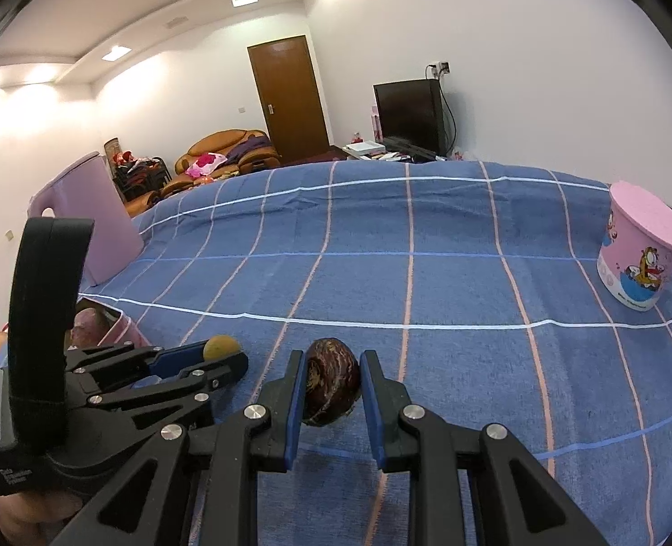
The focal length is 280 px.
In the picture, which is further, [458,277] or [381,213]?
[381,213]

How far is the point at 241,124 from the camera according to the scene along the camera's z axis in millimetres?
3504

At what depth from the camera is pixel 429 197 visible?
0.267 meters

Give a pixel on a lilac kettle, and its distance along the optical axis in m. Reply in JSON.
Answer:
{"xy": [100, 230], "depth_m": 0.332}

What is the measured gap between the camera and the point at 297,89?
3.470 meters

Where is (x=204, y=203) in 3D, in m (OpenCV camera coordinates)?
(-0.197, -0.107, 0.375)

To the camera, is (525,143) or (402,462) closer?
(402,462)

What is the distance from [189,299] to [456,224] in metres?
0.281

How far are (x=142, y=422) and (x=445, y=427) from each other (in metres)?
0.112

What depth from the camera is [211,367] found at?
0.146m

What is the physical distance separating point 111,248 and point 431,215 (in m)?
0.484

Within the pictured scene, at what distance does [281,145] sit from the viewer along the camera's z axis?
3872 mm

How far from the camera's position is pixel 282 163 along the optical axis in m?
4.009

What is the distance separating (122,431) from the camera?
0.212 ft

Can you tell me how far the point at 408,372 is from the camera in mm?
154

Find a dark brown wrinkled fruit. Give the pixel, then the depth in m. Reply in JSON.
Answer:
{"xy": [331, 380], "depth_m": 0.107}

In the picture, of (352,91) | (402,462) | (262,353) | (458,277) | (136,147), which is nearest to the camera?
(402,462)

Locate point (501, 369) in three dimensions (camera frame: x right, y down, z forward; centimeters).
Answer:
(9.9, 5.6, 13.7)

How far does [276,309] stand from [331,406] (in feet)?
0.427
